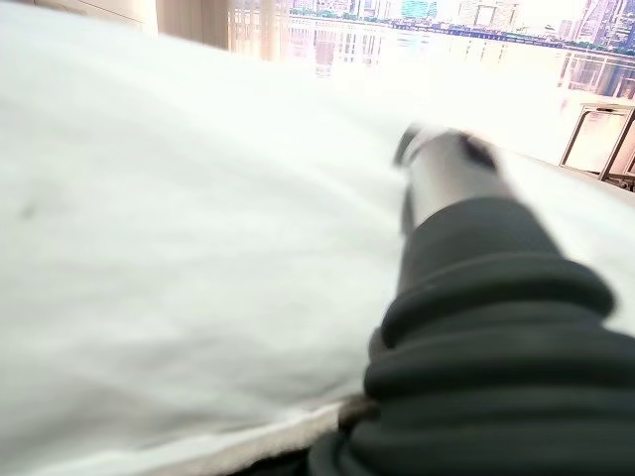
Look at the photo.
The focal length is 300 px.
Let me know the depth of the spot at column 319, row 67. [metres]
2.18

